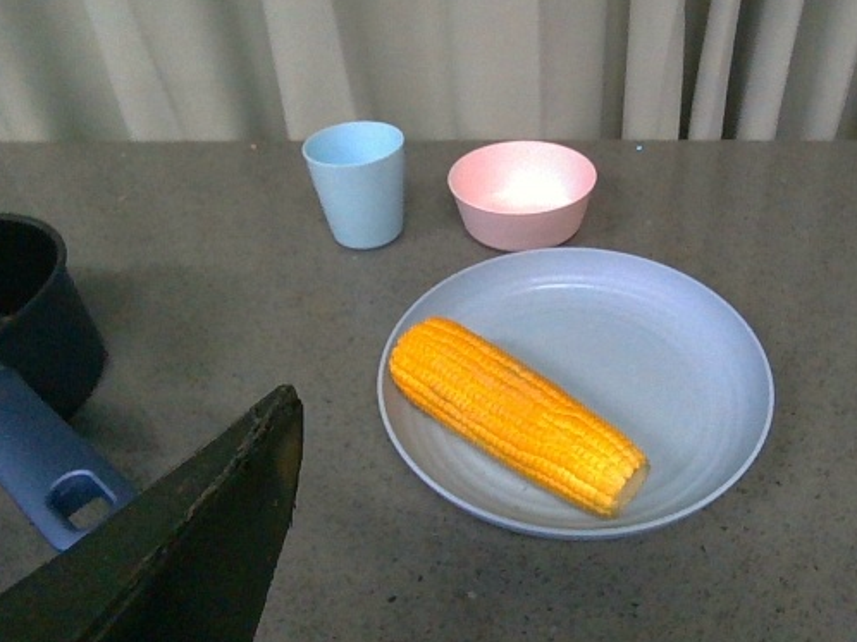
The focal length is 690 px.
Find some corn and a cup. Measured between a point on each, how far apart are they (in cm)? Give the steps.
Corn: at (489, 398), depth ≈ 36.3 cm
Cup: at (372, 178), depth ≈ 51.8 cm
Difference across the image ≈ 16.4 cm
Depth difference = 51.8 - 36.3 = 15.5 cm
Straight-line distance = sqrt(difference across the image^2 + depth difference^2) = sqrt(16.4^2 + 15.5^2) = 22.6 cm
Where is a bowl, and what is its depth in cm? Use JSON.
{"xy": [520, 191], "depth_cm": 61.4}
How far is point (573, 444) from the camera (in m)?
0.342
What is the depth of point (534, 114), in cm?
70.5
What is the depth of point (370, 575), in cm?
32.7
